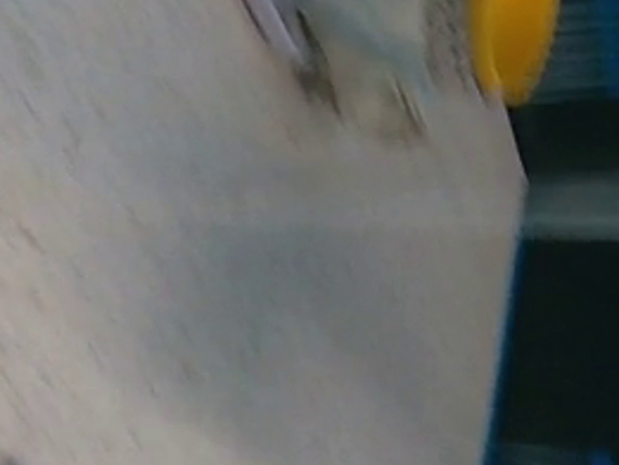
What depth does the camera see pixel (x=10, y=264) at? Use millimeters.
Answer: 252 millimeters
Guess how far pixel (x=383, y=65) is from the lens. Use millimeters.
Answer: 403 millimeters
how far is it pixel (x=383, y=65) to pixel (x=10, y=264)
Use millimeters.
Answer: 202 millimeters
